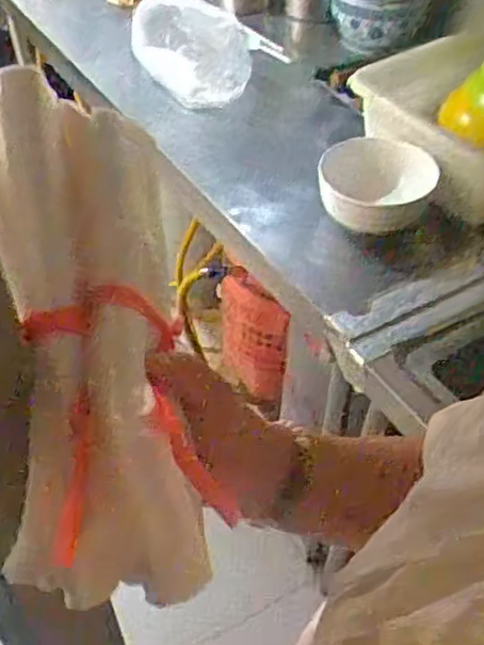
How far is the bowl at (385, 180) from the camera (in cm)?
102.6
